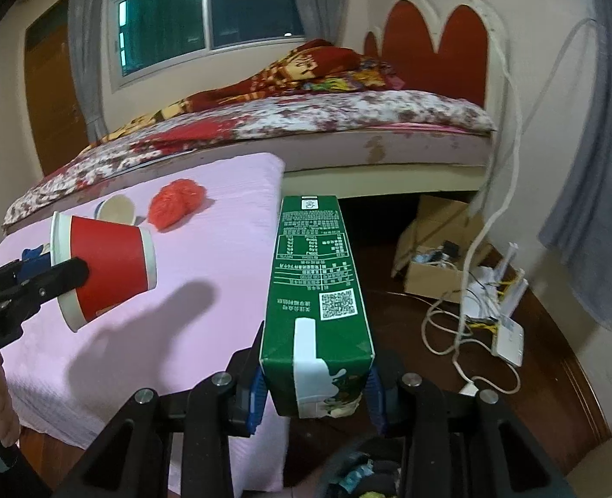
Is it the case that the green rectangular drink carton at (318, 283) is closer to the camera than pixel (219, 227)? (yes/no)
Answer:
yes
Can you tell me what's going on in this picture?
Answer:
In a bedroom, black grippers hold a green carton and a red-and-white cup near a surface draped in pink cloth, with a bed behind and a cardboard box and tangled cables on the floor.
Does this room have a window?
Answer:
Yes, there is a window with curtains on the wall behind the bed.
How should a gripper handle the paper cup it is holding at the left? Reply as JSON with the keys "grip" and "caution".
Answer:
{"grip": "Hold the sides with light, even pressure", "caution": "Avoid squeezing hard, since a paper cup can crush easily"}
